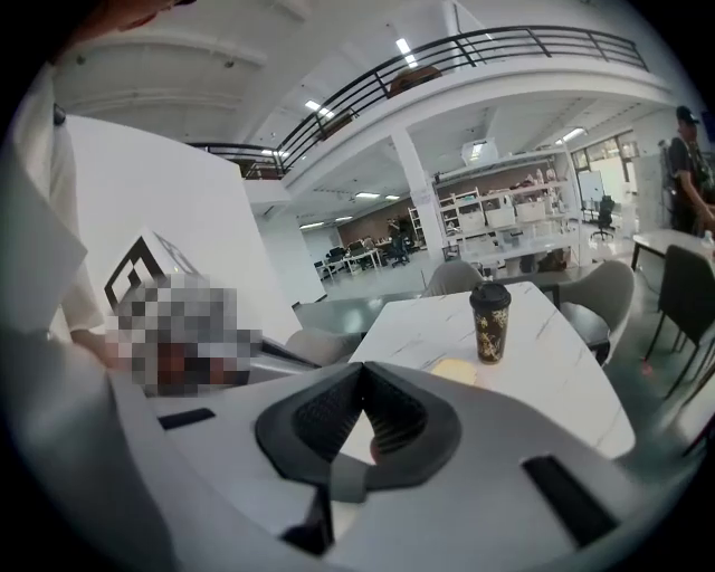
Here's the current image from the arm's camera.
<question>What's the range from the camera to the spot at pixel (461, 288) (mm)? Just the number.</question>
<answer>910</answer>
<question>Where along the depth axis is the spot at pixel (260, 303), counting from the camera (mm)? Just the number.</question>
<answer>1030</answer>
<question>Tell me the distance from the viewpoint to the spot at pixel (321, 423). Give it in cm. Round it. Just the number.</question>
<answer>7</answer>
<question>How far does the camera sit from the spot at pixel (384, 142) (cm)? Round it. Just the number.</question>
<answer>196</answer>
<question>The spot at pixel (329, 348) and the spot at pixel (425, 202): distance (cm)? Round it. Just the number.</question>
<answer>203</answer>
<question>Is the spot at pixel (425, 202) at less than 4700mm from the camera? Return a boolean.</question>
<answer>True</answer>
